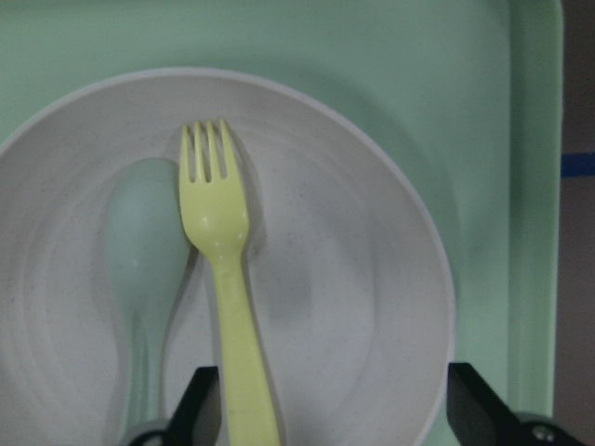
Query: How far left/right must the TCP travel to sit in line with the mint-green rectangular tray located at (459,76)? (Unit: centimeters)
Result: 5.5 right
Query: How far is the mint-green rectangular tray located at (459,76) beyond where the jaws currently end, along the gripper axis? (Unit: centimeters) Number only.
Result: 3.2
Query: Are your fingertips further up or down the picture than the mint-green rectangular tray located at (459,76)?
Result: down
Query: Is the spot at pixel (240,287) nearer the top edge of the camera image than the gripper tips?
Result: yes
